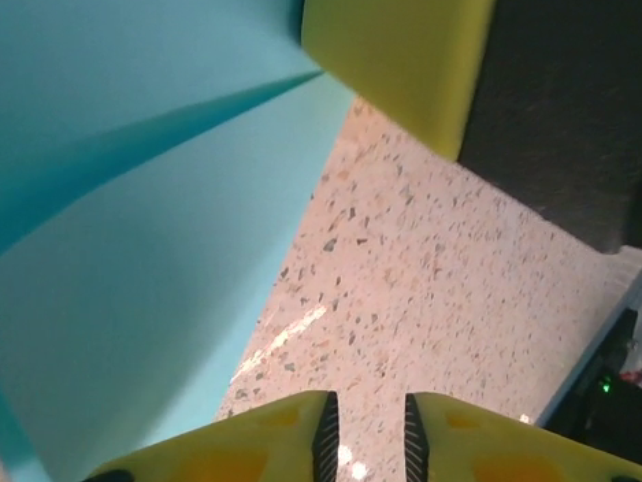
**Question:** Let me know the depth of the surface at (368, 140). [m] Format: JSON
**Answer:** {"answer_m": 0.130}

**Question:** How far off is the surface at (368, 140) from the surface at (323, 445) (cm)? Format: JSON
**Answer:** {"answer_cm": 7.6}

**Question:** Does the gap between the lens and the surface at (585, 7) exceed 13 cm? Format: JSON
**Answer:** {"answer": false}

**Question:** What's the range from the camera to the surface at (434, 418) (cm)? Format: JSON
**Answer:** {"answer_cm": 7.7}

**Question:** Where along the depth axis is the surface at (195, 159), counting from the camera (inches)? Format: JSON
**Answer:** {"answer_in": 3.8}

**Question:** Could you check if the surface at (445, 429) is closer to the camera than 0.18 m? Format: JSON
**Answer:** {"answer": true}

